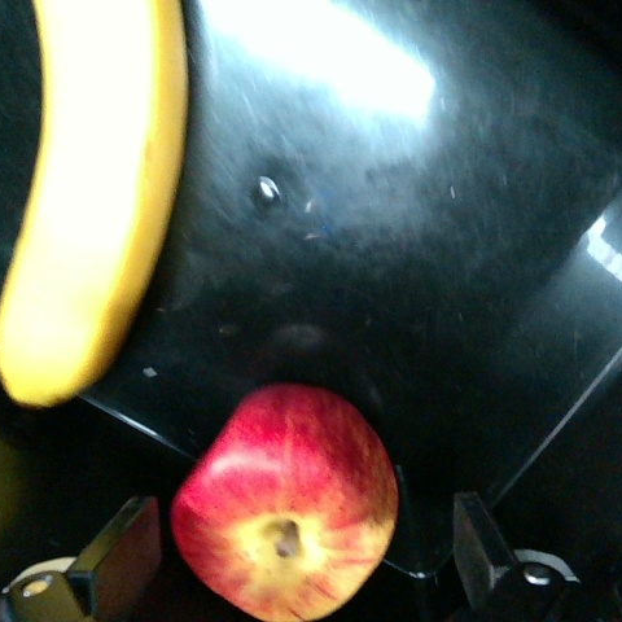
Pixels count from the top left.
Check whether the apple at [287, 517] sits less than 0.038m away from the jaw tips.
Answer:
yes
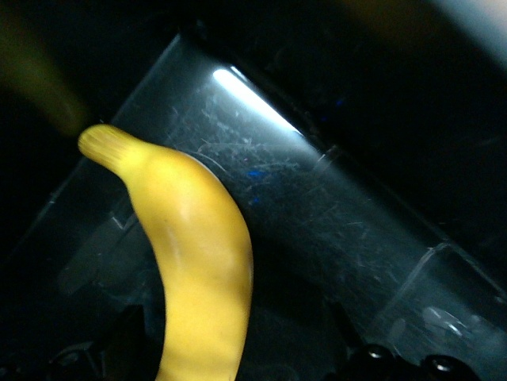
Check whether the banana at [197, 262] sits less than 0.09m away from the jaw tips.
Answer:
yes
